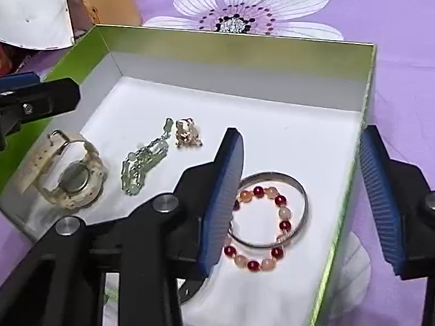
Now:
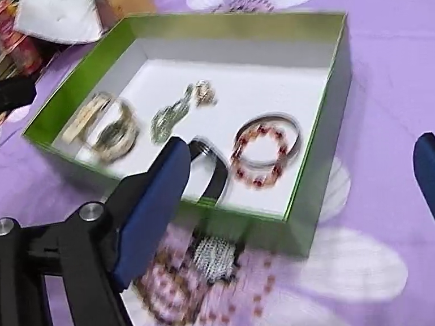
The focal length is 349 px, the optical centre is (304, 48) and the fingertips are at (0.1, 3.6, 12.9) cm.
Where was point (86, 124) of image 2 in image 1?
[41, 169]
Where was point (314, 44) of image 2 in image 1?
[329, 80]
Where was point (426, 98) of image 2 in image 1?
out of view
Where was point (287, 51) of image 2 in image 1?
[293, 85]
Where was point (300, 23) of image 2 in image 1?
[311, 52]
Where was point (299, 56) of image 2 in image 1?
[308, 92]
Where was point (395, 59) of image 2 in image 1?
[423, 96]
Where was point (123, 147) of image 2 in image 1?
[89, 194]
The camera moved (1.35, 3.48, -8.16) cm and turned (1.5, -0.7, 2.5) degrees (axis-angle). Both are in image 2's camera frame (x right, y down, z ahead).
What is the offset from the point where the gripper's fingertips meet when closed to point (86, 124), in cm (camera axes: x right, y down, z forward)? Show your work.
Same point in image 1: (41, 169)
Lens distortion: too large to triangulate
Depth by eye ≈ 27.2 cm
Right of the camera ≈ -20.2 cm
Down from the camera ≈ 7.1 cm
Offset = (right, down, depth) - fingertips = (-20.2, 7.1, 27.2) - (0.1, 3.6, 12.9) = (-20.3, 3.5, 14.3) cm
If I closed now, would that point be between the fingertips? no
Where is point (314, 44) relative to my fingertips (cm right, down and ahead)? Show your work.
Same point in image 1: (329, 80)
Lens distortion: small
Corrected for the turn = (329, 80) rotated by (-1.5, 0.7, -2.5) degrees = (335, 88)
Shift in y = 88 - 44 = 44 px
Pixels from centre = 88 - 48 = 40 px
Depth = (focal length · move down - pixels from centre · move ahead) / shift = (349 · 3.48 - 40 · (-8.16)) / 44 = (1214.52 - (-326.4)) / 44 = 1540.92 / 44 = 35.0 cm
Right of the camera = (x - centre x) · depth / focal length = (314 - 304) · 35.0 / 349 = 1.0 cm
Down from the camera = (y - centre y) · depth / focal length = (44 - 48) · 35.0 / 349 = -0.4 cm
Offset = (right, down, depth) - fingertips = (1.0, -0.4, 35.0) - (0.1, 3.6, 12.9) = (0.9, -4.0, 22.1) cm
If I closed now, would that point be between the fingertips? no
